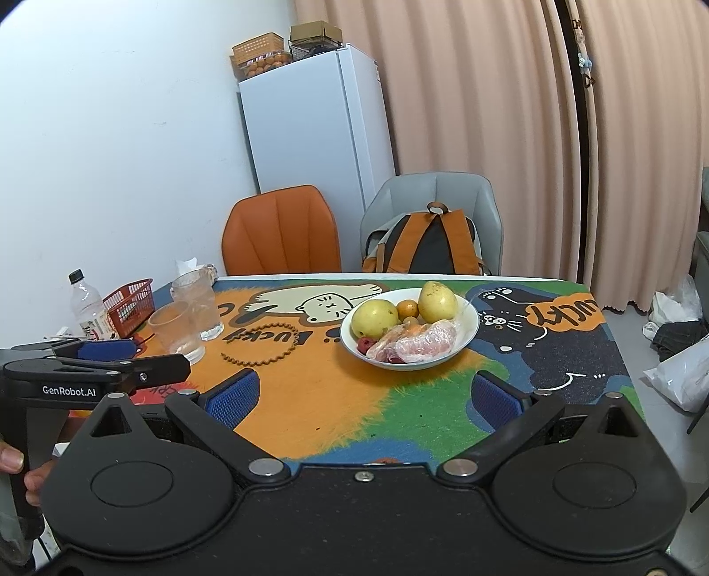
Q1. The point at (417, 383) and the point at (550, 143): how much farther off is the second one?
Options: 88.7 centimeters | 134.4 centimeters | 308.9 centimeters | 203.8 centimeters
A1. 88.7 centimeters

Q2. I want to know how far the point at (514, 204) is from the camera.
Options: 151.5 centimeters | 272.4 centimeters
A2. 151.5 centimeters

Q3. camera distance: the point at (532, 383) less than the point at (513, 105)?
Options: No | Yes
A3. Yes

Q4. Estimate depth: the point at (289, 437).
Options: 79.7 centimeters | 36.6 centimeters
A4. 36.6 centimeters

Q5. Checking: how far is the point at (154, 187) from my camera right now?
Options: 91.5 centimeters | 184.6 centimeters
A5. 91.5 centimeters

Q6. What's the 3D distance the point at (513, 105) to the point at (532, 383)?
Options: 99.3 centimeters | 146.1 centimeters | 67.5 centimeters
A6. 146.1 centimeters

Q7. Estimate, in the real 3D scene, the distance from the point at (154, 187) to the point at (550, 143).
Options: 77.7 centimeters | 170.5 centimeters
A7. 170.5 centimeters

